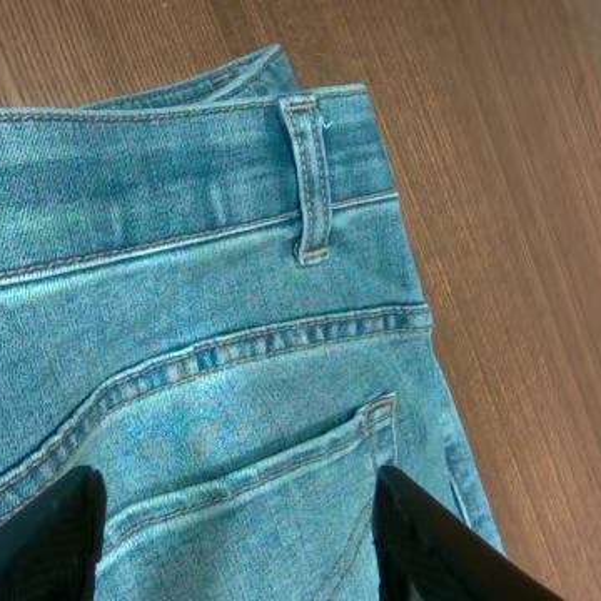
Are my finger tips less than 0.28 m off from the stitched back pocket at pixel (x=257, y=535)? yes
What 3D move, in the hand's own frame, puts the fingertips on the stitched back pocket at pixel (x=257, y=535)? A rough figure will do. right by 0.01 m, down by 0.10 m, forward by 0.08 m
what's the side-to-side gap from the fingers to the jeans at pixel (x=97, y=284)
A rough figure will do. left by 0.05 m
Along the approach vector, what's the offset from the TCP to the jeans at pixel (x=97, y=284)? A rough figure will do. 0.10 m
